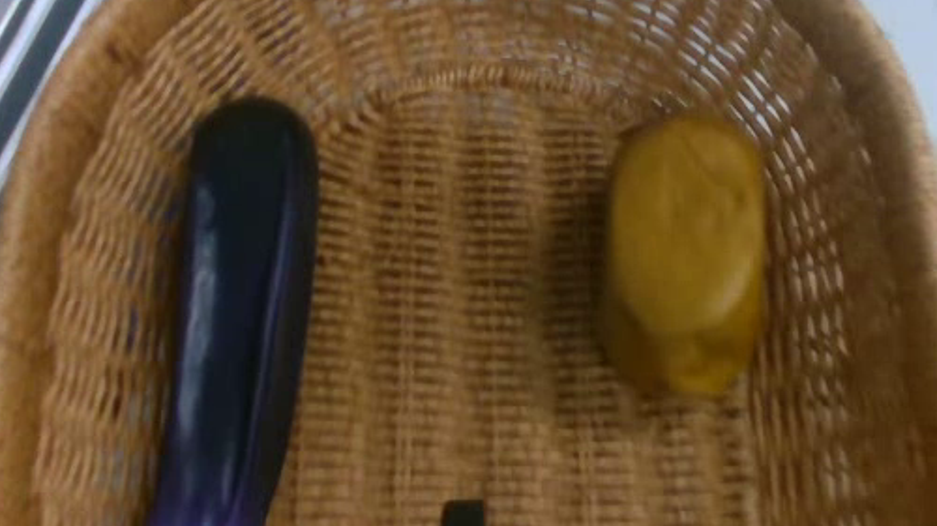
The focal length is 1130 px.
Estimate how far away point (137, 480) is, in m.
0.346
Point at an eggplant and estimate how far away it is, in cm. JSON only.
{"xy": [246, 270], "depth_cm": 34.4}
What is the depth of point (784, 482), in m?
0.356
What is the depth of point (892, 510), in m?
0.321
